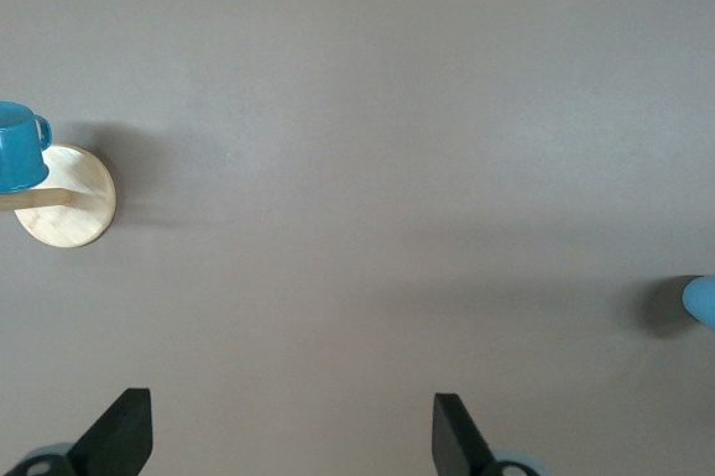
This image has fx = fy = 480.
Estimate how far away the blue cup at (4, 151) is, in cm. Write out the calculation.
Actual span ~ 8.9 cm
Edges: (4, 102), (4, 192)
Span in pixels = 192 - 102 = 90 px
Distance from the camera = focal length * actual span / span in pixels = 480 * 8.9 / 90 = 47.5 cm
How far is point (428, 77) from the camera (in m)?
0.583
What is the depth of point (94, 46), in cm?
58.7
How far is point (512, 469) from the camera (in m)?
0.106
